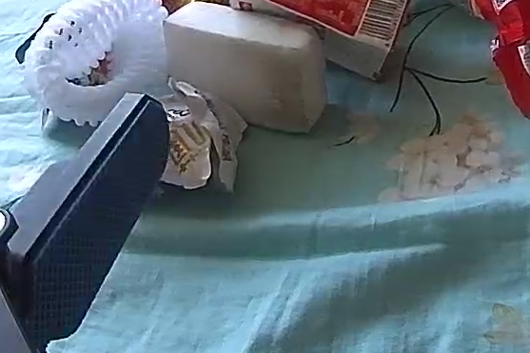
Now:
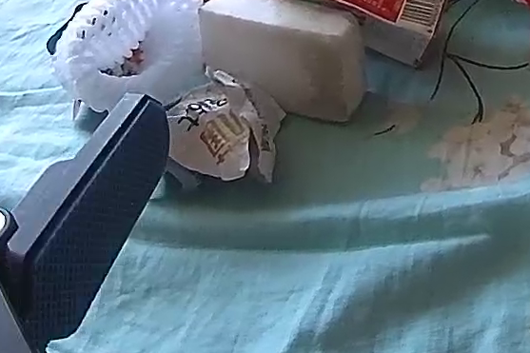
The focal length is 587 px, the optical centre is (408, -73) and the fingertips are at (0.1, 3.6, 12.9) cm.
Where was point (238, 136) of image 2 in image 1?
[200, 146]
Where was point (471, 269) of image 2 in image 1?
[426, 278]
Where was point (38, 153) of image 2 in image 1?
[7, 160]
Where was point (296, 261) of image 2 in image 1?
[256, 267]
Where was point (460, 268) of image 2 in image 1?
[415, 276]
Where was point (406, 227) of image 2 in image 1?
[363, 236]
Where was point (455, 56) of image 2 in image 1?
[413, 70]
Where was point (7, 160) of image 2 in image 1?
out of view
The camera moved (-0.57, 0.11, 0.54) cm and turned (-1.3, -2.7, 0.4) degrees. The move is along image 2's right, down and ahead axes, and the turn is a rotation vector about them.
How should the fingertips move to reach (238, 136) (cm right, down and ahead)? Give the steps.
Same point in image 1: (200, 146)
Lens distortion: too large to triangulate
Depth by eye ≈ 20.8 cm
Right of the camera ≈ -6.5 cm
Down from the camera ≈ 8.0 cm
From the fingertips = (right, down, depth) - fingertips = (-6.5, 8.0, 20.8) - (0.1, 3.6, 12.9) = (-6.6, 4.4, 7.9) cm
Between the fingers? no
